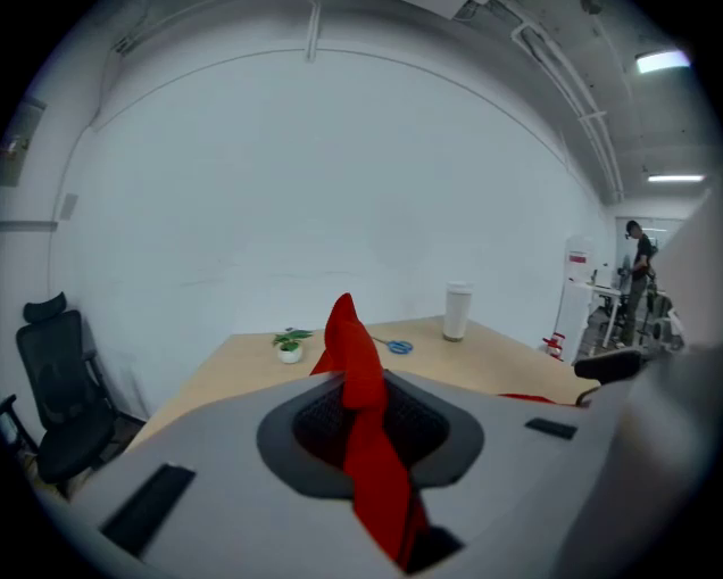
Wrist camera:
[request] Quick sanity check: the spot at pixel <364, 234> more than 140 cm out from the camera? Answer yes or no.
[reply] no
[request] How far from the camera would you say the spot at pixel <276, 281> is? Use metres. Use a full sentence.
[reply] The estimated depth of the spot at pixel <276, 281> from the camera is 0.577 m.
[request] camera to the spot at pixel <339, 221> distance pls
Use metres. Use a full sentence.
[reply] Seen from the camera, the spot at pixel <339, 221> lies at a depth of 0.587 m.
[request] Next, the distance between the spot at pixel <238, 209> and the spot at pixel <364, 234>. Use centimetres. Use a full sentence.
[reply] Measured in 3D, the distance from the spot at pixel <238, 209> to the spot at pixel <364, 234> is 46.6 cm.
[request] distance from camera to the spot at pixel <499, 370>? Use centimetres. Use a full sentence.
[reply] From the lens, the spot at pixel <499, 370> is about 34.0 cm away.
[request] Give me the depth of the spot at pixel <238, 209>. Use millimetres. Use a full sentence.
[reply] From the lens, the spot at pixel <238, 209> is about 498 mm away.
